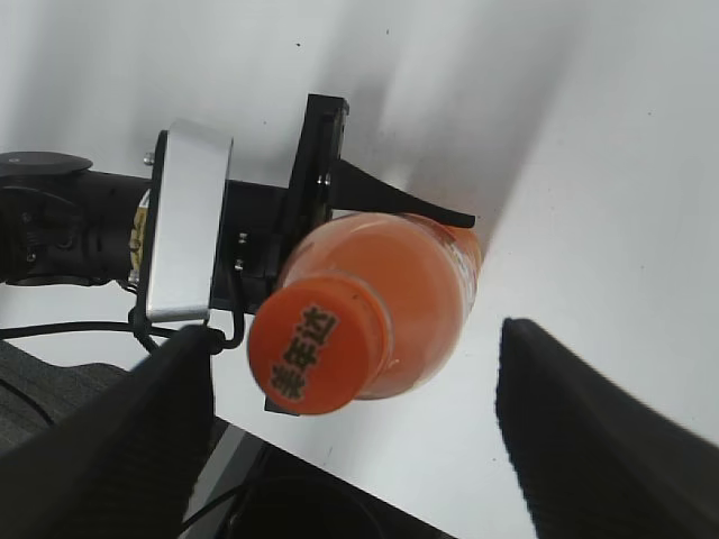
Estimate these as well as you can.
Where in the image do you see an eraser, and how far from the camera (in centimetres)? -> I can't find the eraser in this picture.
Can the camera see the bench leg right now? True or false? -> False.
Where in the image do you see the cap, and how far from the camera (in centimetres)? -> column 320, row 345, 11.9 cm
